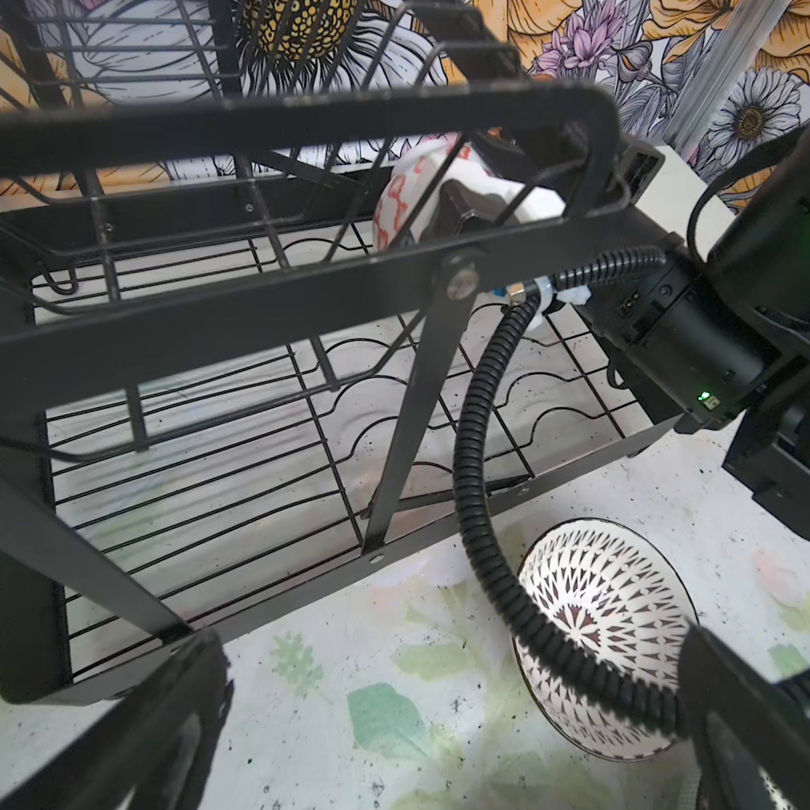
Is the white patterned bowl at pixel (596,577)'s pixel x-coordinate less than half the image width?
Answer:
No
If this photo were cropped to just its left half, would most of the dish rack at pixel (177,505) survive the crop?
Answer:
Yes
